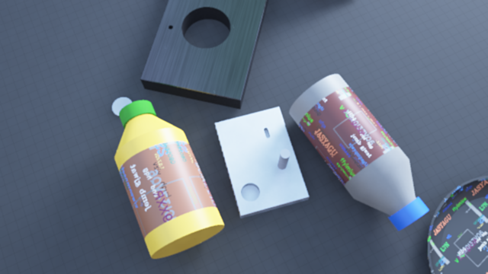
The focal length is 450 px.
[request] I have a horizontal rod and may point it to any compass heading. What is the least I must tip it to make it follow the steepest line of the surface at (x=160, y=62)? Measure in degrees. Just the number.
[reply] 0
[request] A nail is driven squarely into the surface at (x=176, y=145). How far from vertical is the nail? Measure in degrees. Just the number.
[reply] 43
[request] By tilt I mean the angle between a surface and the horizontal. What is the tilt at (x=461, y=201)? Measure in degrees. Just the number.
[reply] 27
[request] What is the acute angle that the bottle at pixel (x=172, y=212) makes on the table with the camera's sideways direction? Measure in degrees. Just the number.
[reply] 66
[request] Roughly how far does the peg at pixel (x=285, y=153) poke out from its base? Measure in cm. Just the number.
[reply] 3.3
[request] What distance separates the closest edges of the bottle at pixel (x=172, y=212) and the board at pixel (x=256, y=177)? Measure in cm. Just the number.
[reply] 2.1
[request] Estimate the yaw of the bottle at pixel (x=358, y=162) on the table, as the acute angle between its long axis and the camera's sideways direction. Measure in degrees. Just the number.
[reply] 57
